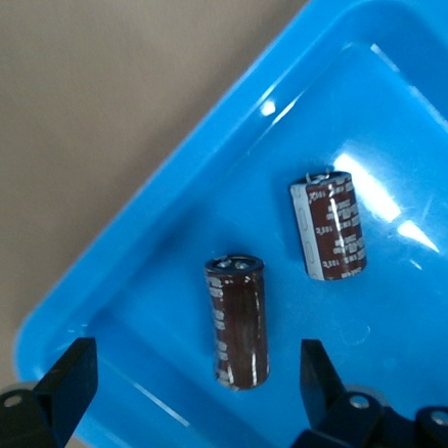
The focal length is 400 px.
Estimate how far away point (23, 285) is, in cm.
21.6
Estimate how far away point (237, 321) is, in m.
0.183
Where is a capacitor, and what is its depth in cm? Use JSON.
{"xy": [234, 276], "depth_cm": 17.9}
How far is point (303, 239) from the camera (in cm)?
18.4
